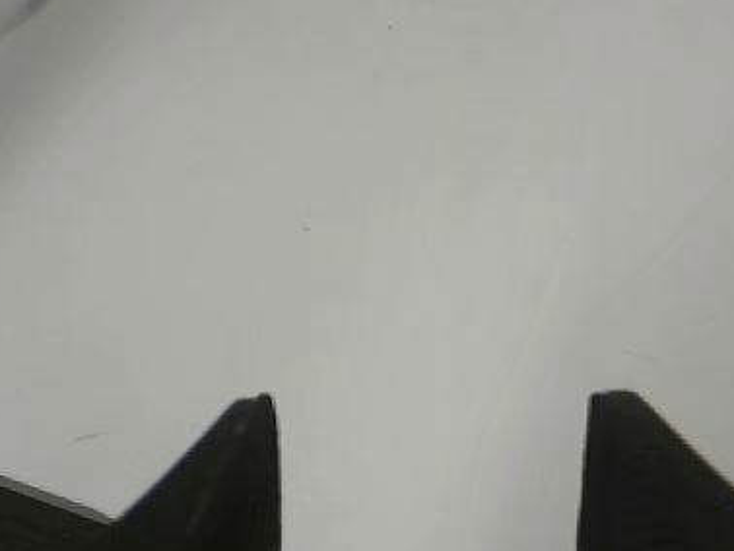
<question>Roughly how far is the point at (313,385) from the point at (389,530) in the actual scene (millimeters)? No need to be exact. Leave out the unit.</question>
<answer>69</answer>
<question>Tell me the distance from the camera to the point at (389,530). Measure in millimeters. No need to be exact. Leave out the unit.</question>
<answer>353</answer>
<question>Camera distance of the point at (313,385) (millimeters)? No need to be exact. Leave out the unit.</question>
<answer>390</answer>
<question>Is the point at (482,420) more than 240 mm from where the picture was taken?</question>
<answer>yes</answer>
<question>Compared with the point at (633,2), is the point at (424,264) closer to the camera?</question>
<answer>yes</answer>
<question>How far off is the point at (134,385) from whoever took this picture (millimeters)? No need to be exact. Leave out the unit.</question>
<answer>395</answer>
